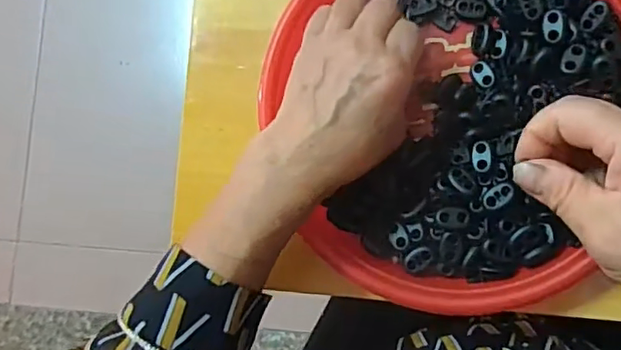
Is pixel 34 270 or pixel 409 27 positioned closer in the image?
pixel 409 27

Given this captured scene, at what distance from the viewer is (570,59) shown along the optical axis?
311 mm

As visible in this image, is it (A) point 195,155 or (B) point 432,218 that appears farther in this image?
(A) point 195,155

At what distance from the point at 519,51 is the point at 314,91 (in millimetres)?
126

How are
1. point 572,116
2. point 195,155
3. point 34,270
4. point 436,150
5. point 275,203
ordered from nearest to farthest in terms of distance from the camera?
point 572,116
point 275,203
point 436,150
point 195,155
point 34,270

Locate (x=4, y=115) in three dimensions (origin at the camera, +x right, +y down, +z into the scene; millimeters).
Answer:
(-781, -159, 1616)

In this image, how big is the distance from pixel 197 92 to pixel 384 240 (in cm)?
16.1

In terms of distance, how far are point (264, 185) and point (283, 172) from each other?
1.3cm

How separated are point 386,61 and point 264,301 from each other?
157mm

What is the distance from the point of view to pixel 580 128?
0.245 m

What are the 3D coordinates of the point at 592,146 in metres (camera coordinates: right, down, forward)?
(0.124, -0.012, 0.242)

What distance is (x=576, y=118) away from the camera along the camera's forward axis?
24.7 cm

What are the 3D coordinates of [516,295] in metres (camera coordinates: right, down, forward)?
(0.121, 0.070, 0.329)

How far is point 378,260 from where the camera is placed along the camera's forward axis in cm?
36.0

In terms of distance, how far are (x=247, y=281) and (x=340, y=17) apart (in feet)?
0.508

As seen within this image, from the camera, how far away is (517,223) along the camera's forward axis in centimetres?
32.7

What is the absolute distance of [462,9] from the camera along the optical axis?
354mm

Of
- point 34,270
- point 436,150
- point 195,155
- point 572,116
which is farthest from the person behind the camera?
point 34,270

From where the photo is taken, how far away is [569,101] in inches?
9.97

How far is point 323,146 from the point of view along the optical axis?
0.306 metres

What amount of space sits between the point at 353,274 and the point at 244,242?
77mm

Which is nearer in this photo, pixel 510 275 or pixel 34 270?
pixel 510 275

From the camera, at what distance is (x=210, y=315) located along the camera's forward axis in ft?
1.034
